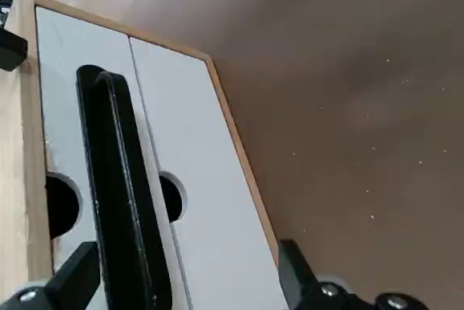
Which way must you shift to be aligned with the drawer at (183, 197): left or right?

left

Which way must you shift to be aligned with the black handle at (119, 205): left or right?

left

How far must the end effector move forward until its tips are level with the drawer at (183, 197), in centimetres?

9.4

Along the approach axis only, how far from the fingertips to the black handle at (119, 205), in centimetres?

3.7

